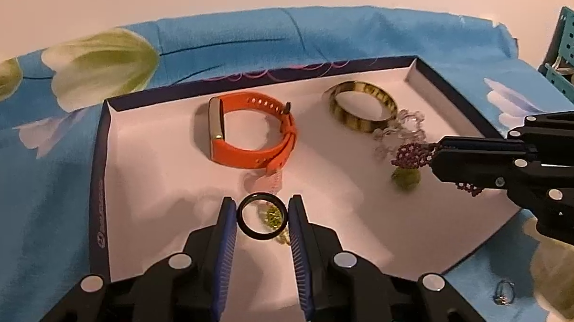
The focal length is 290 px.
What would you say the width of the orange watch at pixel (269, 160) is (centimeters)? It measures about 5.8 centimeters.
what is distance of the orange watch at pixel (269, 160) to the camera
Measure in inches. About 7.3 inches.
